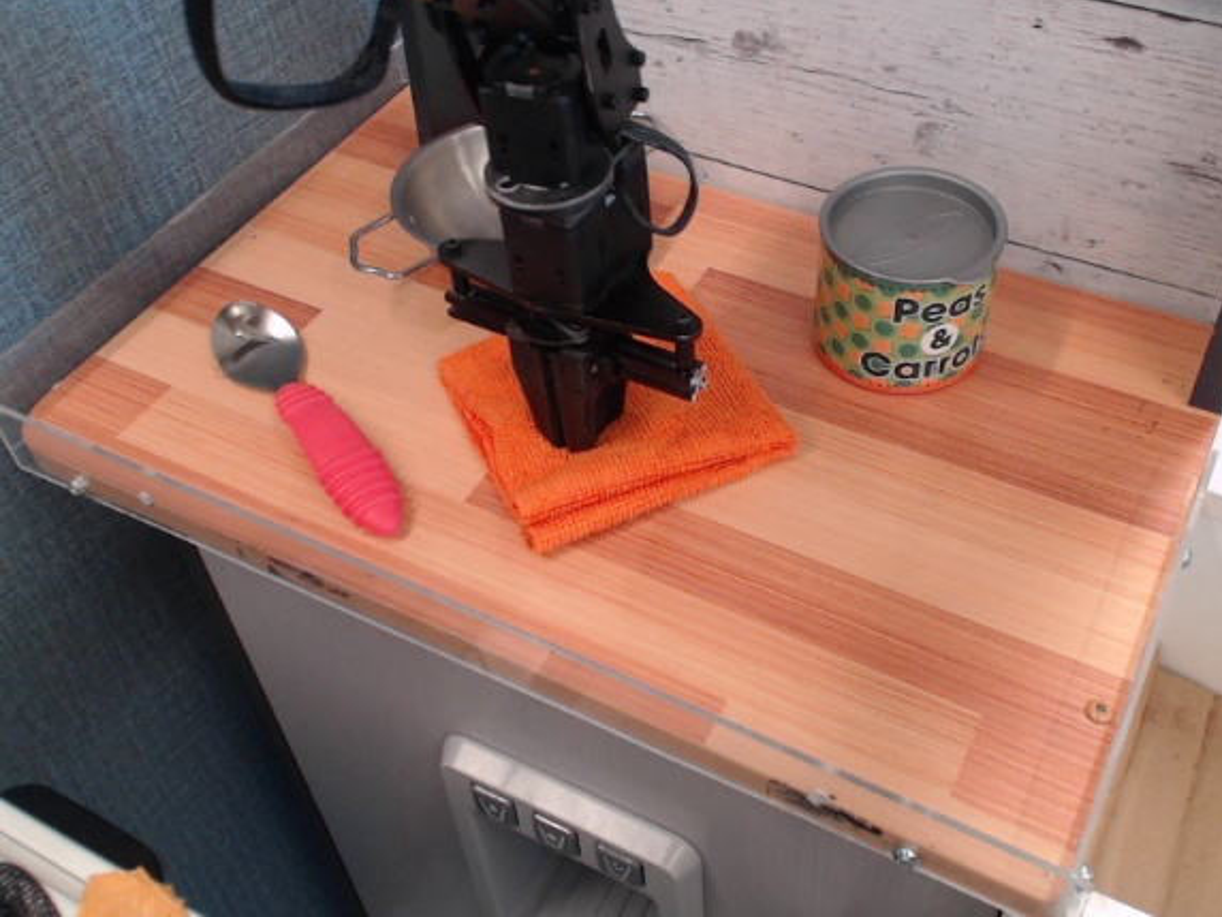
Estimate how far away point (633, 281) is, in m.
0.433
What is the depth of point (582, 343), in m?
0.432
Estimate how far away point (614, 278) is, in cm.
43.1
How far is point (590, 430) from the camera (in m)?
0.452
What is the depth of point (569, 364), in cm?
43.3
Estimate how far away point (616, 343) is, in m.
0.434
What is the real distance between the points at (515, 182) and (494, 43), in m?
0.042
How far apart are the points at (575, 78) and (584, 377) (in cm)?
10.3
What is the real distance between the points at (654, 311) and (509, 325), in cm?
5.4
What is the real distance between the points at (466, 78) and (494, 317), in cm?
9.9
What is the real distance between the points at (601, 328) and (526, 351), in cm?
2.8
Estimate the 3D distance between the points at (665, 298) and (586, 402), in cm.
4.7
